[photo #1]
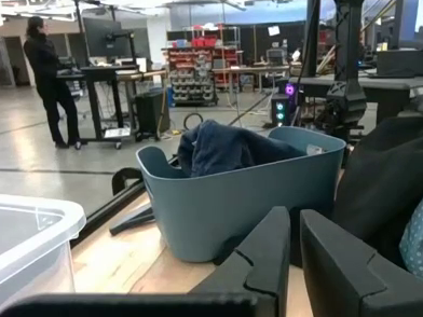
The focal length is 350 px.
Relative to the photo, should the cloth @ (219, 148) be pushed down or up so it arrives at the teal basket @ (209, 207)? down
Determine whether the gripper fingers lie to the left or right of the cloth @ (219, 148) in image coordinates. right
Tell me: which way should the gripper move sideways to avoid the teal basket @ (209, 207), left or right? right
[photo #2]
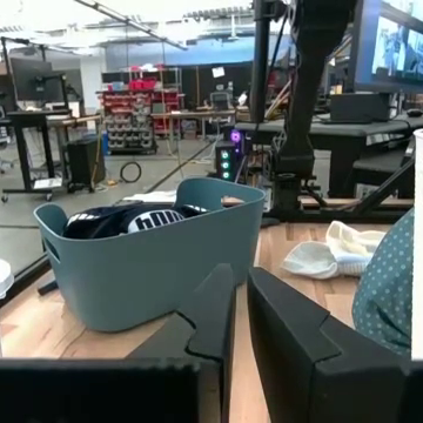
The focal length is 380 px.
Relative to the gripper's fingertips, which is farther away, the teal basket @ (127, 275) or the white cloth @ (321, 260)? the white cloth
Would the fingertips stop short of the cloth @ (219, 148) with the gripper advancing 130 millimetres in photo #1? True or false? true
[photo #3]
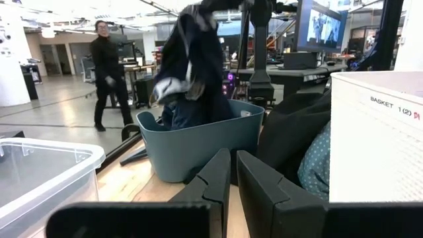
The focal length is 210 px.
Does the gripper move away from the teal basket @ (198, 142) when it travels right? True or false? true
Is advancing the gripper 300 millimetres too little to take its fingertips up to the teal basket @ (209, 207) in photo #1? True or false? false
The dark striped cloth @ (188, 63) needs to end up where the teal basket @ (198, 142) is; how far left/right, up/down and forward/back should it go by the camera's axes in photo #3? right 19 millimetres, then down 141 millimetres, then back 19 millimetres
